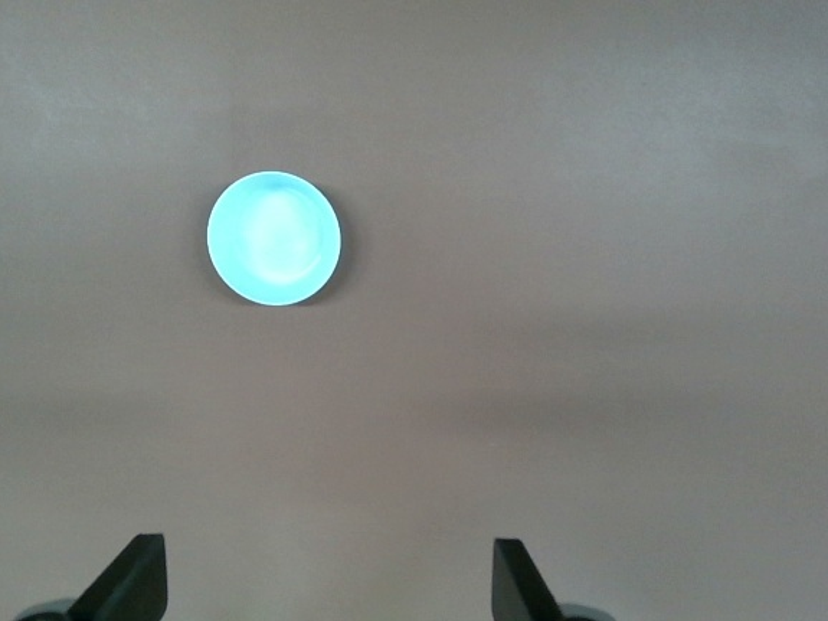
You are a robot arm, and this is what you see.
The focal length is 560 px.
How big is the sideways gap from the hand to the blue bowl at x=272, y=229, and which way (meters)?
left by 0.080 m

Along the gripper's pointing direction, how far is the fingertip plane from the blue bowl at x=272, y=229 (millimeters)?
about 393 mm

